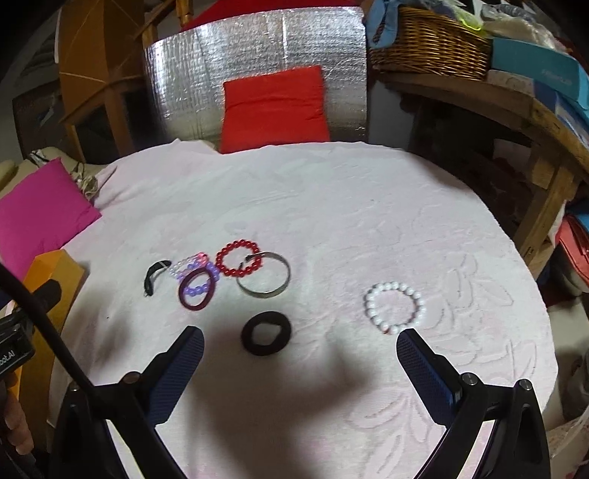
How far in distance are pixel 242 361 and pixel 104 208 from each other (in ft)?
2.395

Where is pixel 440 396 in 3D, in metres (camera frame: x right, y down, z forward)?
(0.052, 0.053, 0.056)

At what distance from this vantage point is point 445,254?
26.9cm

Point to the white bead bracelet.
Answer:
[393,306]

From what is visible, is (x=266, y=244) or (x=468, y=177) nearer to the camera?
(x=266, y=244)

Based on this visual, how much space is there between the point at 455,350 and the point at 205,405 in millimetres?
242

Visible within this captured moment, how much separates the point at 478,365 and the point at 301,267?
0.231 meters

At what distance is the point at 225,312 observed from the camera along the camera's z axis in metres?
0.233

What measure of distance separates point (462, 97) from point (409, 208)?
333 mm

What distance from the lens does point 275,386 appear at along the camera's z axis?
0.560 ft

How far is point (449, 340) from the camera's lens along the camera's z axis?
0.179 meters

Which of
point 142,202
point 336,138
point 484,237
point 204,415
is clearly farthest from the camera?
point 336,138

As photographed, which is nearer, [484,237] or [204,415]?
[204,415]

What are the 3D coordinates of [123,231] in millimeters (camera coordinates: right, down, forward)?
(-368, -25, 405)

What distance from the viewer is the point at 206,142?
0.734m

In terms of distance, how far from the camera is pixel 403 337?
95 millimetres

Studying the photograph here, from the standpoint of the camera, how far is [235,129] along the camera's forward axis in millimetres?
783

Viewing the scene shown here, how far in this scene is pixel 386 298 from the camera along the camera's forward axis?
229mm
